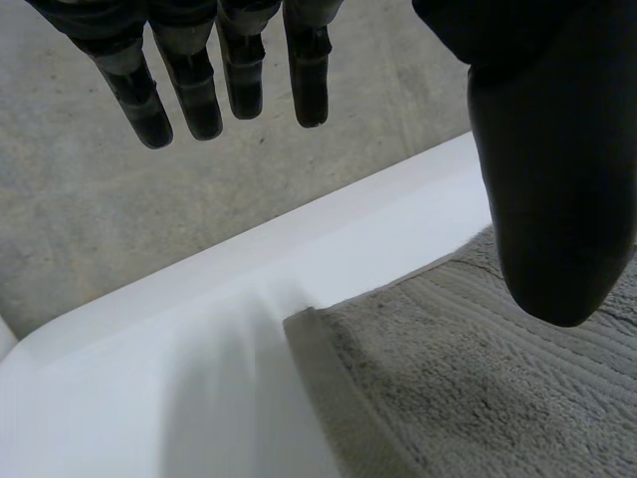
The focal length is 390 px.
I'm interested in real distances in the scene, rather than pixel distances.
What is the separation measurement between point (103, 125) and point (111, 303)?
0.20m

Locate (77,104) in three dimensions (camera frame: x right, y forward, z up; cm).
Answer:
(-26.9, 43.0, 15.4)

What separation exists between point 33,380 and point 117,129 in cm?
27.5

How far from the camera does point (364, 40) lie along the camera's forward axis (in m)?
0.53

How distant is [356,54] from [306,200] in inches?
8.24

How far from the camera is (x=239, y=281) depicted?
0.38 m

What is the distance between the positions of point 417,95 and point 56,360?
1.787 ft

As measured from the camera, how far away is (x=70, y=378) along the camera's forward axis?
12.02 inches

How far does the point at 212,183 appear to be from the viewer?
0.50 meters

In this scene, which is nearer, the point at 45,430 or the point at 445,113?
the point at 45,430

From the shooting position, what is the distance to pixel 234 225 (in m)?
0.52

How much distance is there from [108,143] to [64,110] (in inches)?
2.14

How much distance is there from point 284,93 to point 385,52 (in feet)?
0.52

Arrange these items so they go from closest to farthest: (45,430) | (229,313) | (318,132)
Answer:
(45,430)
(229,313)
(318,132)

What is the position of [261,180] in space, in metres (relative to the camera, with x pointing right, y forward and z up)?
(-0.077, 0.516, 0.081)

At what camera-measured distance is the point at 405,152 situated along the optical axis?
1.905 ft

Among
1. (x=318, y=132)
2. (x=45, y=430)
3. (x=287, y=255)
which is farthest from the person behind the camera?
(x=318, y=132)

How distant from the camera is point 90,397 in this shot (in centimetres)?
27.1

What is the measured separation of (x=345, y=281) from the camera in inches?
12.07

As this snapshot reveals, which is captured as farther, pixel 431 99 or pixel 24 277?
pixel 431 99

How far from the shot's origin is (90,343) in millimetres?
359

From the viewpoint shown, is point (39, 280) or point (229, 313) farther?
point (39, 280)

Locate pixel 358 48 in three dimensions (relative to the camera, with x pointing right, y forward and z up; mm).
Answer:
(53, 526, 262)
